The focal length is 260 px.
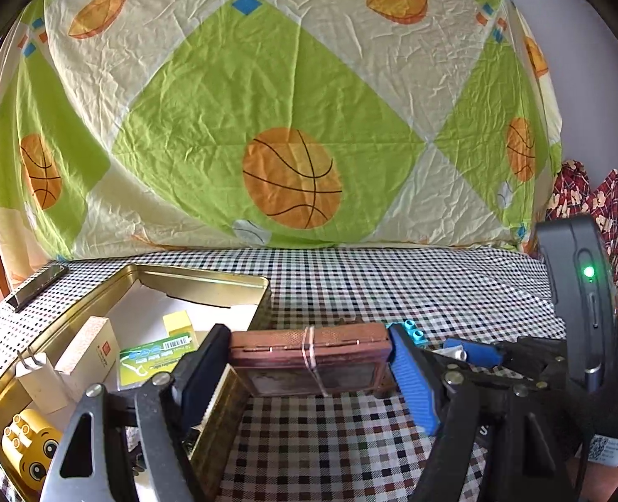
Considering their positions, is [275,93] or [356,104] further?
[356,104]

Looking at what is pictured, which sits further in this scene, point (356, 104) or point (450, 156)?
point (450, 156)

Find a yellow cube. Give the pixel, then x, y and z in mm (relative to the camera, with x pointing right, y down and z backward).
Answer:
(180, 322), at (-117, 64, -204)

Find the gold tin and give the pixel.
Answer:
[240, 280]

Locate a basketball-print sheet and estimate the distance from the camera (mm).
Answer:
(273, 102), 325 mm

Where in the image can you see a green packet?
(159, 359)

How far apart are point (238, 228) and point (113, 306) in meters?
0.235

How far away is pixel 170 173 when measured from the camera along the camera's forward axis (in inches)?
13.48

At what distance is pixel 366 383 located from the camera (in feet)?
0.364

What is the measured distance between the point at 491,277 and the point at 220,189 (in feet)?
1.574

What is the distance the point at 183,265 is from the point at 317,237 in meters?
0.230

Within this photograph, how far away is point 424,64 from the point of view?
1.079ft

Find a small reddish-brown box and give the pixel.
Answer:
(309,357)

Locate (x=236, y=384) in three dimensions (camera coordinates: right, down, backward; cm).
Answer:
(-4.7, 8.6, -14.3)

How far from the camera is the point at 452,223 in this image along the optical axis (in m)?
0.454

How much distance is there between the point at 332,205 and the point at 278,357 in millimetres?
327

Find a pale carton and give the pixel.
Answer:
[93, 351]

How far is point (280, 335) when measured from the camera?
0.107m

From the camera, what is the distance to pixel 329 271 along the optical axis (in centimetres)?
38.1

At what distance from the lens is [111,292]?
23.2 cm

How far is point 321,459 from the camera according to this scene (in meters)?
0.126

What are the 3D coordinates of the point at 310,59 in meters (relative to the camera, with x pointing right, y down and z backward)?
(0.003, -0.292, -0.306)

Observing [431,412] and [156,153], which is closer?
[431,412]
